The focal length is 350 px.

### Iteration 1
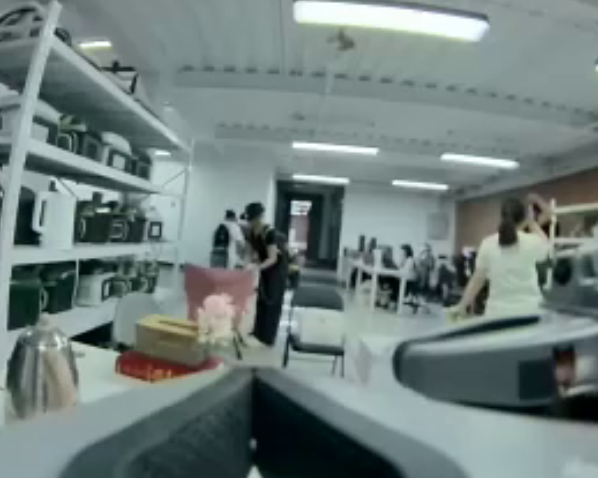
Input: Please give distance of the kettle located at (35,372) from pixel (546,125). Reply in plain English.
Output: It comes to 4.76 m.
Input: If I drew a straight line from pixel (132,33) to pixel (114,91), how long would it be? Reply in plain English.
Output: Around 1.25 m.
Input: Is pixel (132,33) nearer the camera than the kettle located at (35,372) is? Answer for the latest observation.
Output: no
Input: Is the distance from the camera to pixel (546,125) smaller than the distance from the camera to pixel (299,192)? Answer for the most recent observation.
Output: yes

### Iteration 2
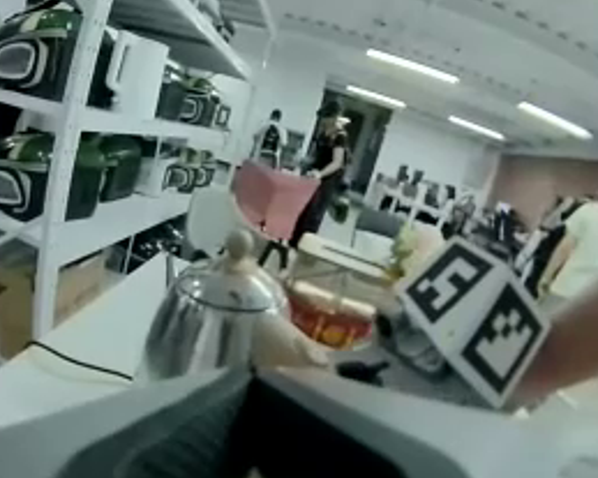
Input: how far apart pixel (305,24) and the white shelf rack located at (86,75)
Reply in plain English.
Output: roughly 4.54 m
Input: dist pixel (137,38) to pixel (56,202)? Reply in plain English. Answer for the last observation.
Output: They're about 0.54 m apart.
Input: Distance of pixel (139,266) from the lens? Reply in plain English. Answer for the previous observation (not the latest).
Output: 2.34 m from the camera.
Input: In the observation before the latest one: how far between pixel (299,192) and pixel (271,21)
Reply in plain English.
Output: Somewhere around 2.98 m.
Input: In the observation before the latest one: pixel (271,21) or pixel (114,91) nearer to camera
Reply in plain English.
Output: Pixel (114,91) is nearer.
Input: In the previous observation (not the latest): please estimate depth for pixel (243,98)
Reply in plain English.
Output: The depth is 3.81 m.
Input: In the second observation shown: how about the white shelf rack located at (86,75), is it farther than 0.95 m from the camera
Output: no
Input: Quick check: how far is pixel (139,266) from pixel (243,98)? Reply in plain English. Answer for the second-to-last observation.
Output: About 2.43 m apart.
